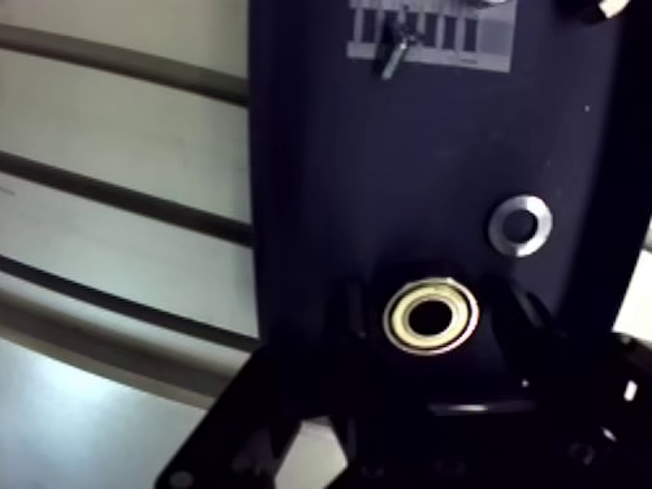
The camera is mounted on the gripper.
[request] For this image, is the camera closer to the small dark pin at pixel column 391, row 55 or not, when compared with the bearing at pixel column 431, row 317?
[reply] yes
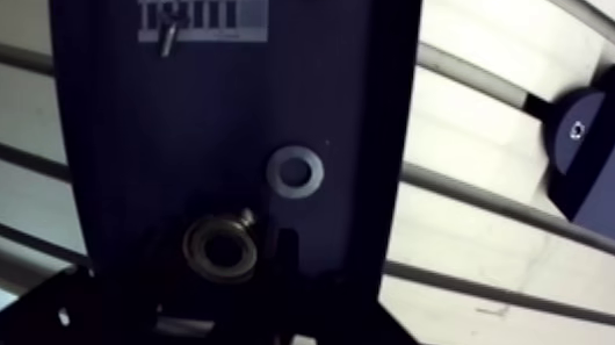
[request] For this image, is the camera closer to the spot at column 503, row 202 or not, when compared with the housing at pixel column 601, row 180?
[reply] no
